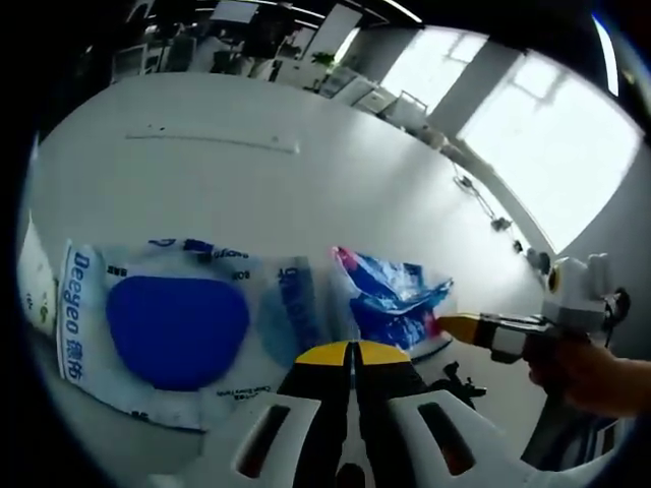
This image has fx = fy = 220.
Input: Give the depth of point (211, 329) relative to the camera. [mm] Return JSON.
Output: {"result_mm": 106}
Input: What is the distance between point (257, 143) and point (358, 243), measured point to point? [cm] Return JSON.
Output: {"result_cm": 21.4}
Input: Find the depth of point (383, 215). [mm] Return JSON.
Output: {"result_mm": 303}
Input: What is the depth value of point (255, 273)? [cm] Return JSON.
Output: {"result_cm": 14.5}
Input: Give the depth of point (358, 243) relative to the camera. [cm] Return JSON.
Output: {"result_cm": 23.8}
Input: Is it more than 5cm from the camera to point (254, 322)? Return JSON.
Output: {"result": true}
